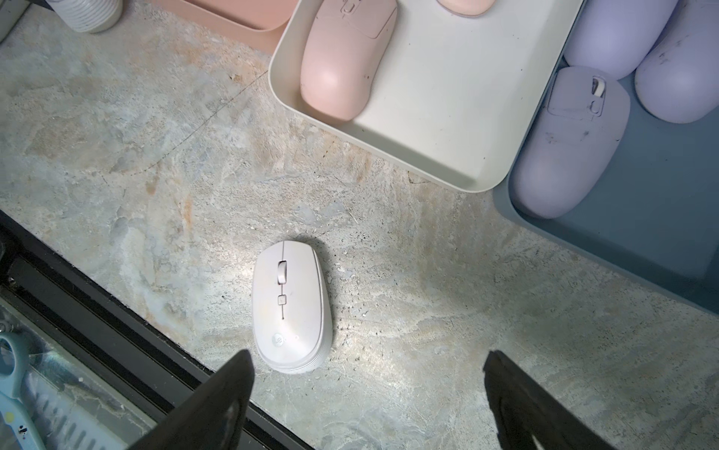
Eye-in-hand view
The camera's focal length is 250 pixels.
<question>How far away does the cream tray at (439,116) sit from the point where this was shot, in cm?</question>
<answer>approx. 21.9 cm</answer>
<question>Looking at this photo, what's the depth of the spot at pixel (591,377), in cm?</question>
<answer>approx. 20.2 cm</answer>
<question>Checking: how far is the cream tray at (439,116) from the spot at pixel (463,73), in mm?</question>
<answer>approx. 40 mm</answer>
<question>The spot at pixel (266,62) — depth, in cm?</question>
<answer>approx. 23.3 cm</answer>
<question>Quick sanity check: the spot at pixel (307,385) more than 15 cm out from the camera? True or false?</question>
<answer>true</answer>
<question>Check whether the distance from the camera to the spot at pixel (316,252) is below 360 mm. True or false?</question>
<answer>true</answer>
